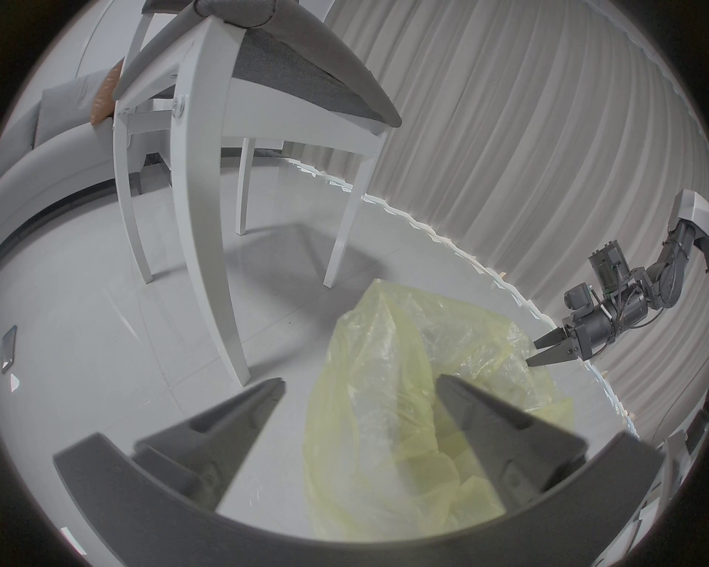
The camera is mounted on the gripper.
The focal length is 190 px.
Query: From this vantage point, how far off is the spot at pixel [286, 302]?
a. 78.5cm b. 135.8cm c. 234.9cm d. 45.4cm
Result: d
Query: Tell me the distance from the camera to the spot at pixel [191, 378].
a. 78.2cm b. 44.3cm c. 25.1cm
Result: c
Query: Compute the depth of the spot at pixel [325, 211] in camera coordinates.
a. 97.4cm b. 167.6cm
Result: a
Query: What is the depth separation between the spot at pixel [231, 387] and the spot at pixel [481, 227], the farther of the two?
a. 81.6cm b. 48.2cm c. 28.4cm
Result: a
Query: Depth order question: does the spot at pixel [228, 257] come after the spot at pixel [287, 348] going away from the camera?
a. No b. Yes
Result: b
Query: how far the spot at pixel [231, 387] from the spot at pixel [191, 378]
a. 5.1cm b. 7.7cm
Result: b
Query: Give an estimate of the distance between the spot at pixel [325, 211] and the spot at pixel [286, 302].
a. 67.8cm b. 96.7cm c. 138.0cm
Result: a
